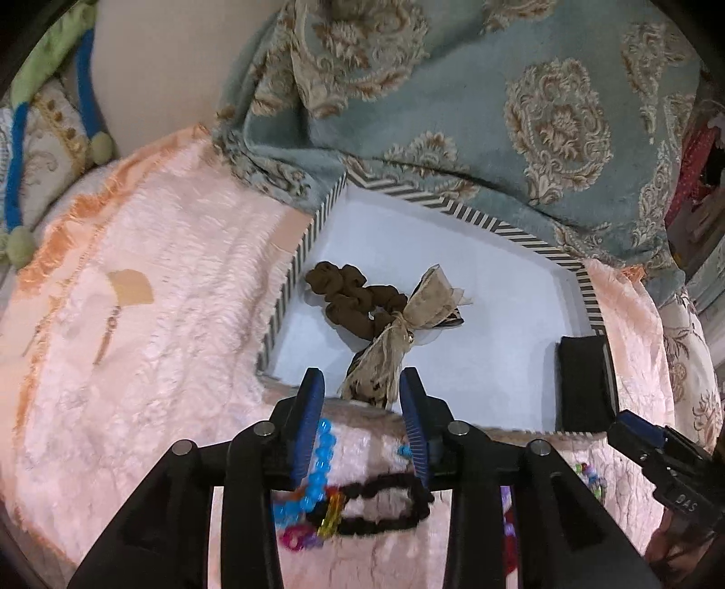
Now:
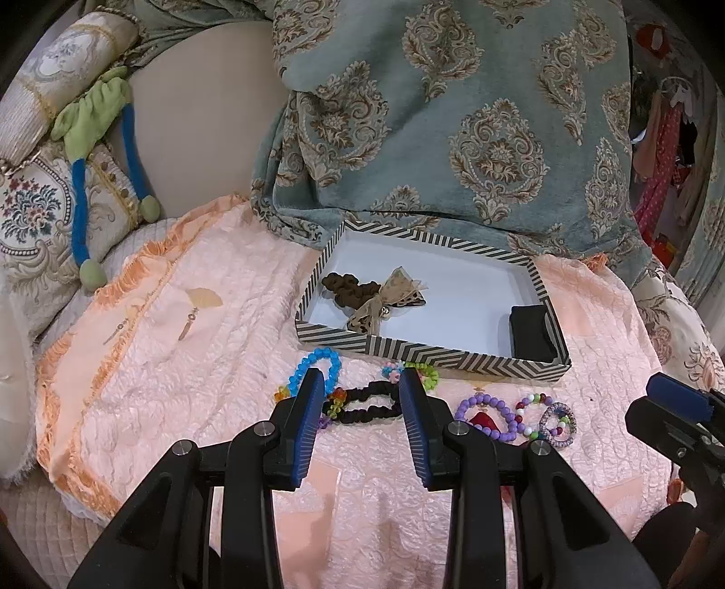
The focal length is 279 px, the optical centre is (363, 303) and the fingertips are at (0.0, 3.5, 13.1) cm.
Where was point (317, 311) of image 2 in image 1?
[297, 328]
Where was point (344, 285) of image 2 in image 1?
[343, 290]
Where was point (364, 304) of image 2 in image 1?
[379, 336]
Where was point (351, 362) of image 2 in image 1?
[350, 434]
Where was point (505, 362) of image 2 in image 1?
[550, 435]
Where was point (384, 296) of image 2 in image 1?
[410, 319]
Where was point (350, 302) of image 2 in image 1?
[351, 323]
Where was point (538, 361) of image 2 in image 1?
[589, 432]
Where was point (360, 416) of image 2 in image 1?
[363, 526]
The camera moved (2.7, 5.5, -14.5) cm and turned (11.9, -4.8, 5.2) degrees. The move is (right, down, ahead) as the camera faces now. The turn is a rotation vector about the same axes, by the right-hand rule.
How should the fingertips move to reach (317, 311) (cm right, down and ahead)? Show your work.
In image 1: (297, 328)
Lens distortion: small
With the camera's turn undone = (297, 328) rotated by (-11.9, 4.8, -5.2) degrees = (324, 393)
Disparity in y = 393 − 311 = 82 px
Pixels from centre = 393 − 303 = 90 px
Depth = (focal length × move down − pixels from centre × move ahead) ÷ disparity = (279 × 5.5 − 90 × (-14.5)) ÷ 82 = (1534.5 − (-1305)) ÷ 82 = 2839.5 ÷ 82 = 34.6 cm
Right of the camera = (x − centre x) × depth ÷ focal length = (317 − 363) × 34.6 ÷ 279 = -5.7 cm
Down from the camera = (y − centre y) × depth ÷ focal length = (311 − 303) × 34.6 ÷ 279 = 1.0 cm
Offset = (right, down, depth) − fingertips = (-5.7, 1.0, 34.6) − (0.0, 3.5, 13.1) = (-5.7, -2.5, 21.5) cm
Between the fingers? no
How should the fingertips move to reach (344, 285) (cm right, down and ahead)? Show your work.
In image 1: (343, 290)
Lens distortion: small
With the camera's turn undone = (343, 290) rotated by (-11.9, 4.8, -5.2) degrees = (368, 349)
Disparity in y = 349 − 285 = 64 px
Pixels from centre = 349 − 303 = 46 px
Depth = (focal length × move down − pixels from centre × move ahead) ÷ disparity = (279 × 5.5 − 46 × (-14.5)) ÷ 64 = (1534.5 − (-667)) ÷ 64 = 2201.5 ÷ 64 = 34.4 cm
Right of the camera = (x − centre x) × depth ÷ focal length = (344 − 363) × 34.4 ÷ 279 = -2.3 cm
Down from the camera = (y − centre y) × depth ÷ focal length = (285 − 303) × 34.4 ÷ 279 = -2.2 cm
Offset = (right, down, depth) − fingertips = (-2.3, -2.2, 34.4) − (0.0, 3.5, 13.1) = (-2.3, -5.7, 21.3) cm
Between the fingers? no
